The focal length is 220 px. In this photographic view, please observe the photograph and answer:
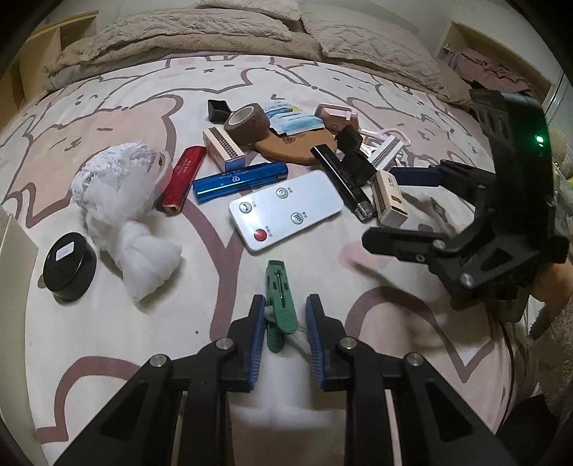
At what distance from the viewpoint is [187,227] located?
0.484 feet

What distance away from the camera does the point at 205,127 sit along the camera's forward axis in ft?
0.728

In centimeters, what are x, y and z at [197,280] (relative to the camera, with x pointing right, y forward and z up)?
(-5.3, 12.8, -2.1)

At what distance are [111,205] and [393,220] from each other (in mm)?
200

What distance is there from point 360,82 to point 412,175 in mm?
470

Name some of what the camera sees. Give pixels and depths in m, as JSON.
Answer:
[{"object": "remote control", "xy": [285, 210], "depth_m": 0.155}, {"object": "wadded cloth", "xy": [122, 201], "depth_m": 0.102}, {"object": "cork mat", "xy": [297, 149], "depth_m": 0.201}, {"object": "peg", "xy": [280, 305], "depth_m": 0.105}, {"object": "small box", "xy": [389, 197], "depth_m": 0.163}]

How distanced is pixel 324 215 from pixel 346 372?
11.8 centimetres

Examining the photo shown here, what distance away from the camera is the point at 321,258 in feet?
0.489

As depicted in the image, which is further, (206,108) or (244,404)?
(206,108)

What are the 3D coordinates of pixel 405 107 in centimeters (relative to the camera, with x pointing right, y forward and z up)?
(31.4, 42.0, 35.7)

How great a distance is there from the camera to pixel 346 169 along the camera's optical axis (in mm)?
182

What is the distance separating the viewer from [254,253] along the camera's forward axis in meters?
0.144

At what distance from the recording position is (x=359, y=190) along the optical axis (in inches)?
6.96

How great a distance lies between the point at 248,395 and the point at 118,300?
97mm

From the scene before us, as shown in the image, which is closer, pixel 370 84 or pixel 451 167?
pixel 451 167

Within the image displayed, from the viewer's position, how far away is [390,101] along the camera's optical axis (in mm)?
414

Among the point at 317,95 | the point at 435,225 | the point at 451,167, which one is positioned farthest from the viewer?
the point at 317,95

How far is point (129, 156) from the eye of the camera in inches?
5.43
